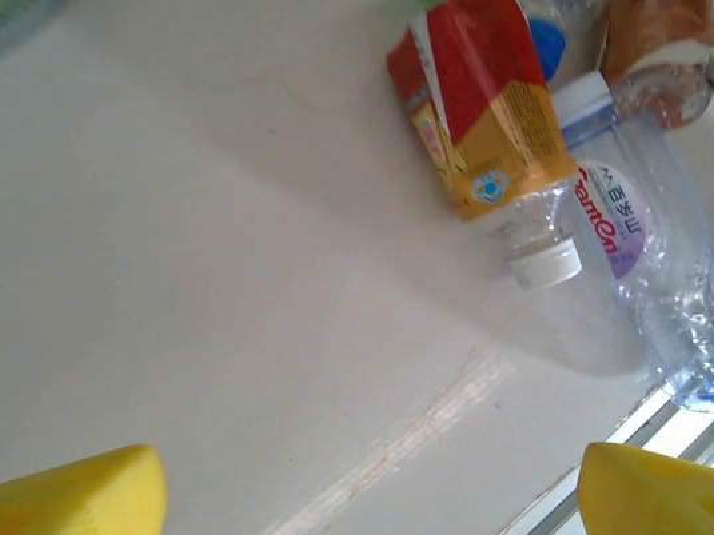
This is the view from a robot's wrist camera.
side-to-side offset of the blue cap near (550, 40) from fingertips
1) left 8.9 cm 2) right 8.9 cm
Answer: 2) right 8.9 cm
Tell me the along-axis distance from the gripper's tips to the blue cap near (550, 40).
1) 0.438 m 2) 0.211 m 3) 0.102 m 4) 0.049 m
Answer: 2) 0.211 m
